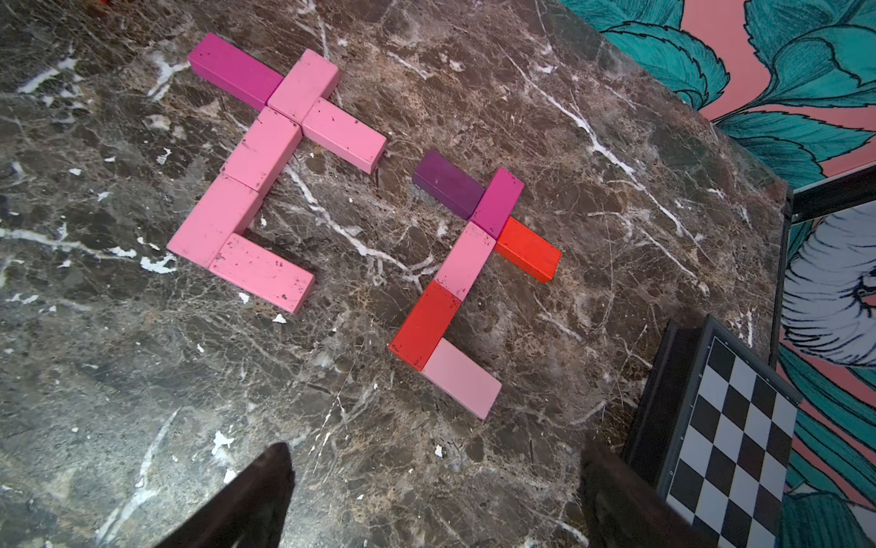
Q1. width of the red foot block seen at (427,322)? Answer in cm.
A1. Best guess: 3.0 centimetres.

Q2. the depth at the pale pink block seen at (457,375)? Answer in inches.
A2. Around 9.3 inches.

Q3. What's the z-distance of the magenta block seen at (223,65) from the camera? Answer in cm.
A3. The depth is 23.3 centimetres.

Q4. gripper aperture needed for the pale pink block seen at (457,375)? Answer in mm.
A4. Just about 30 millimetres.

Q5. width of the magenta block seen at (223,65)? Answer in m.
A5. 0.031 metres or so.

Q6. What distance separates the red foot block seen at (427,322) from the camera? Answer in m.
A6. It's 0.238 metres away.

